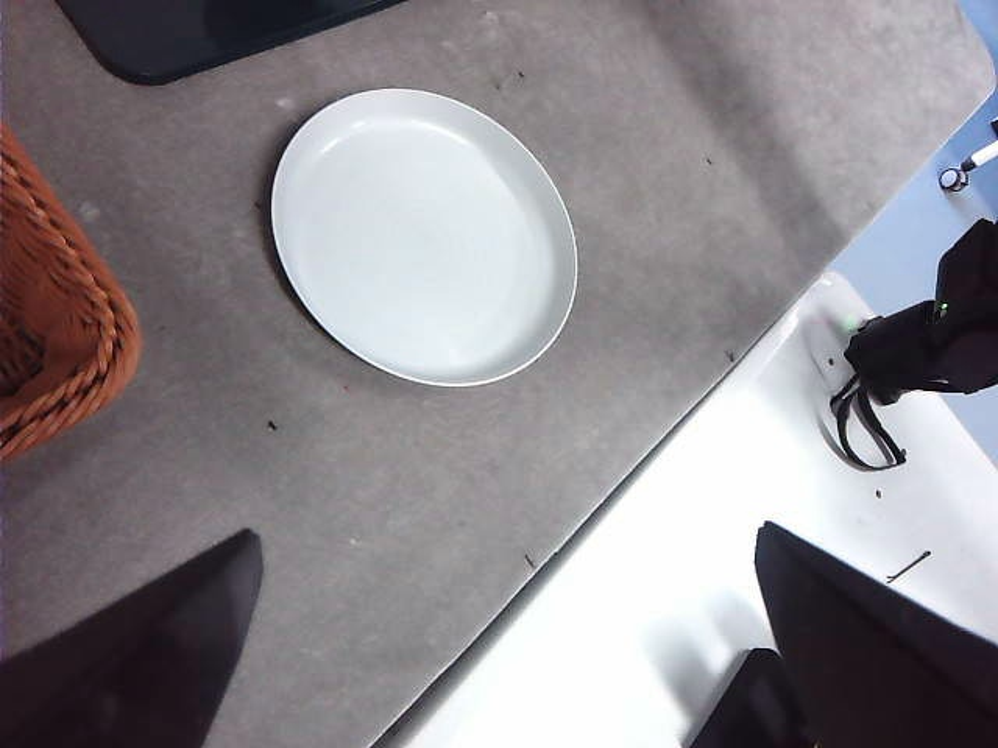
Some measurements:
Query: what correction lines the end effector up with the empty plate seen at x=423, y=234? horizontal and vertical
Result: 5.4 cm to the left; 0.1 cm up
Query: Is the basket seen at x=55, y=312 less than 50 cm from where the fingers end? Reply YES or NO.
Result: YES
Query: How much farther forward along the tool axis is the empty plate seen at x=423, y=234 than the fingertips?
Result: 32.3 cm
